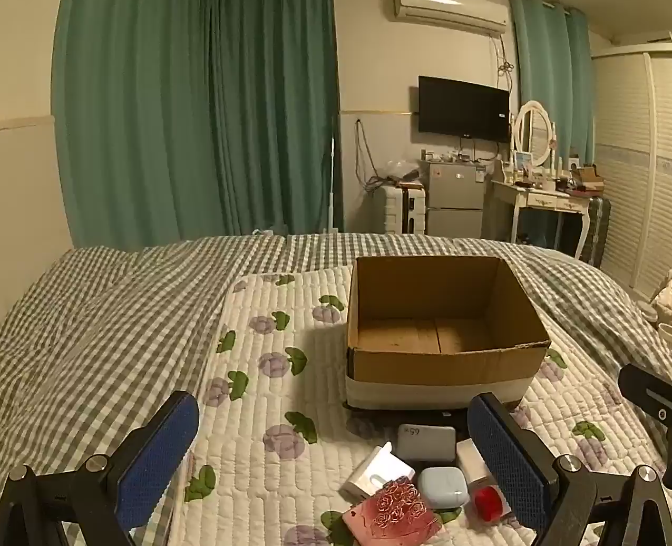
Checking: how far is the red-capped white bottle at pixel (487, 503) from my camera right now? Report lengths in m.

0.218 m.

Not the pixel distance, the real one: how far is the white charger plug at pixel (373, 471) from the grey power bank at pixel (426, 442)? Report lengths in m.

0.064 m.

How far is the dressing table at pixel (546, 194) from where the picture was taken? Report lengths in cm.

184.6 cm.

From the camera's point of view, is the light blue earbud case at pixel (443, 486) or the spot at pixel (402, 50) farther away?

The spot at pixel (402, 50).

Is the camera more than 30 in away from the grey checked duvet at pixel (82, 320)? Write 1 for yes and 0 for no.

0

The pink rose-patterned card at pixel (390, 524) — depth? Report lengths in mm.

209 mm.

